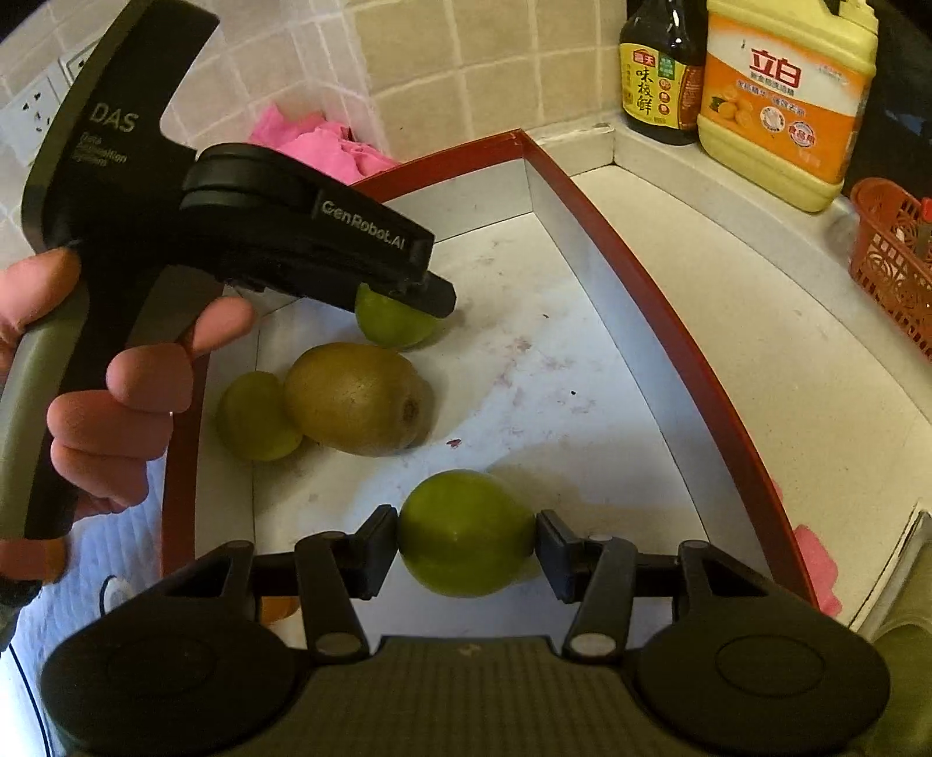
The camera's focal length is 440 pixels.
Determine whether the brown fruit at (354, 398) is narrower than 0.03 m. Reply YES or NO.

NO

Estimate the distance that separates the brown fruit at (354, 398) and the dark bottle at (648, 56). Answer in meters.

0.382 m

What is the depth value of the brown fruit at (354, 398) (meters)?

0.178 m

